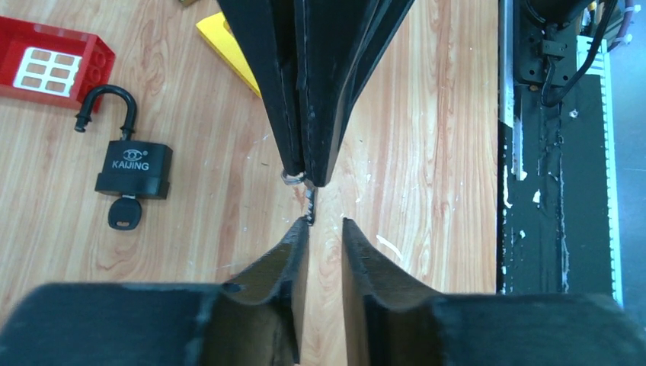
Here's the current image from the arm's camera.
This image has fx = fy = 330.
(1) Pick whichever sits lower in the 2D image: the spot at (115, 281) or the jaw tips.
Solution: The spot at (115, 281).
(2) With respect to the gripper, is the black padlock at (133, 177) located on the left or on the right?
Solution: Left.
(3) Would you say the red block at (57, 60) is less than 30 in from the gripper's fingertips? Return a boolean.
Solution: True
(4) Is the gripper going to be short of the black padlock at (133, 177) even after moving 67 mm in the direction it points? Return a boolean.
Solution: True
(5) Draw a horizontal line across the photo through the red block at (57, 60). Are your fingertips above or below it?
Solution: Below.
